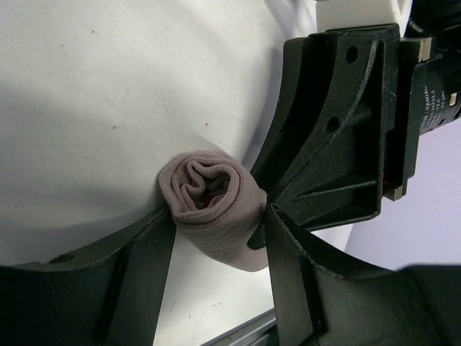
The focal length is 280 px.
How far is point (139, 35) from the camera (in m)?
0.112
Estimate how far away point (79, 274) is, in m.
0.057
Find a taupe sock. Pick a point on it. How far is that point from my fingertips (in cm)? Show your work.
Where the fingertips would meet: at (218, 208), depth ≈ 14.9 cm
Taupe sock: at (215, 198), depth ≈ 14.0 cm
Forward = object depth - fingertip depth = 14.0 - 14.9 = -0.9 cm
Right of the fingertips ≈ -0.1 cm
Down from the fingertips ≈ -0.6 cm
Distance = √(forward² + right² + down²) = √((-0.9)² + (-0.1)² + (-0.6)²) = 1.1 cm
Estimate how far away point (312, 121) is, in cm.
18.0
